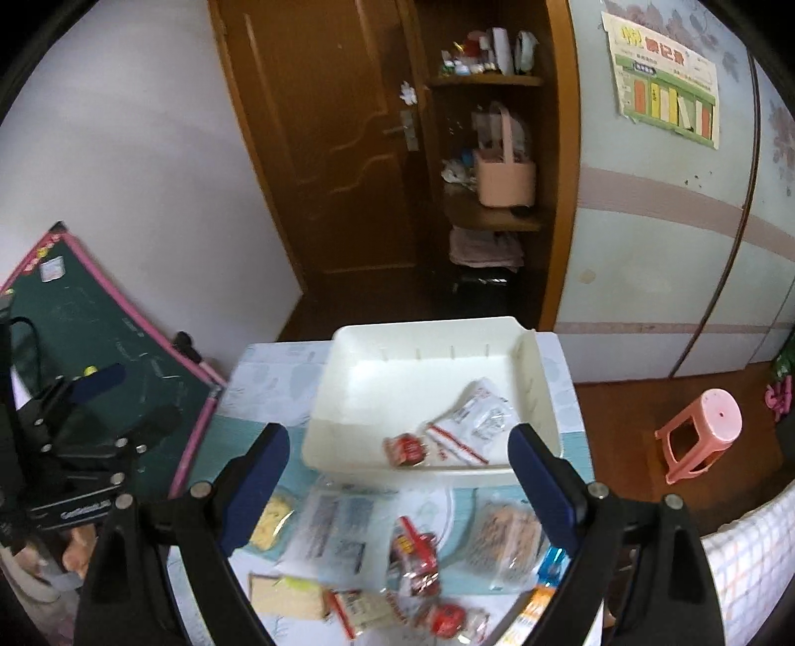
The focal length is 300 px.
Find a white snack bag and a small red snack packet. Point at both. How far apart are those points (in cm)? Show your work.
White snack bag: at (467, 431), depth ≈ 38.1 cm
Small red snack packet: at (404, 449), depth ≈ 38.7 cm
Offset across the image ≈ 8.8 cm
Depth offset = 38.7 - 38.1 = 0.6 cm
Distance = √(offset across the image² + depth offset²) = √(8.8² + 0.6²) = 8.8 cm
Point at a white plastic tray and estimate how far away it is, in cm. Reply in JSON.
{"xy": [390, 377], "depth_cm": 51.7}
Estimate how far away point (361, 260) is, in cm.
161.4
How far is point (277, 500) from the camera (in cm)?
36.2
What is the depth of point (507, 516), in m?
0.29
